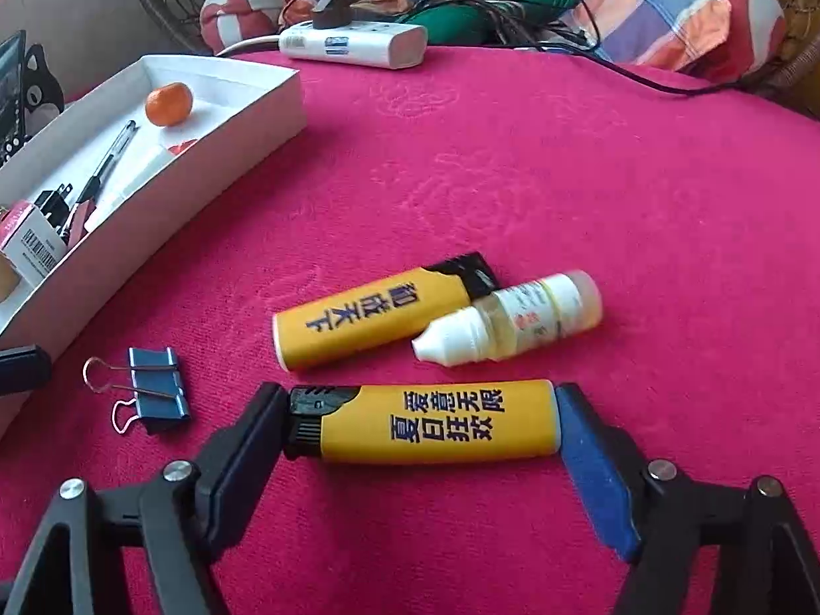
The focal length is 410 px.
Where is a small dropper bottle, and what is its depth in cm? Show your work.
Location: (509, 323)
Edge pixels: (415, 354), (600, 292)
Span in the image = √((600 - 415)² + (354 - 292)²) = 195 px
True span ≈ 6.4 cm
Depth = focal length × true span / span in the image = 410 × 6.4 / 195 = 13.5 cm
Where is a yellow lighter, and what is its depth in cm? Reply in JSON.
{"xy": [437, 418], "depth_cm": 10.7}
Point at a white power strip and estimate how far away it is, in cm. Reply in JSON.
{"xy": [353, 44], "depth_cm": 28.2}
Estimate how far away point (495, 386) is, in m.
0.114
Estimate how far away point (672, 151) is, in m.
0.205
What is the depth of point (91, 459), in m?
0.114
